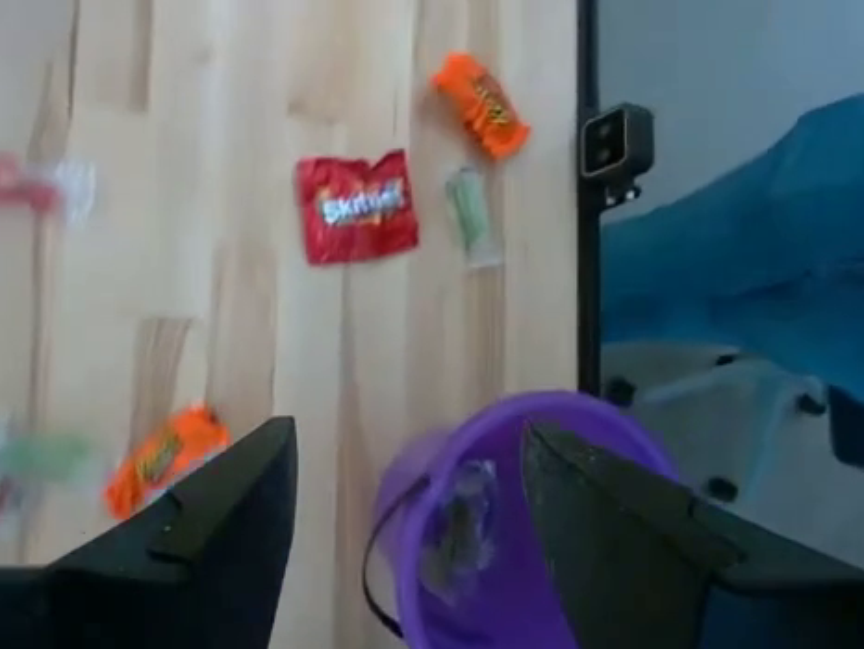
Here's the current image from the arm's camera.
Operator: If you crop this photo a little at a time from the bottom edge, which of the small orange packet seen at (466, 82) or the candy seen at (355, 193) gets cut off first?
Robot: the candy
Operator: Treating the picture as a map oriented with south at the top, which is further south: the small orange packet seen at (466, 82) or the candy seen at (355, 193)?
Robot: the small orange packet
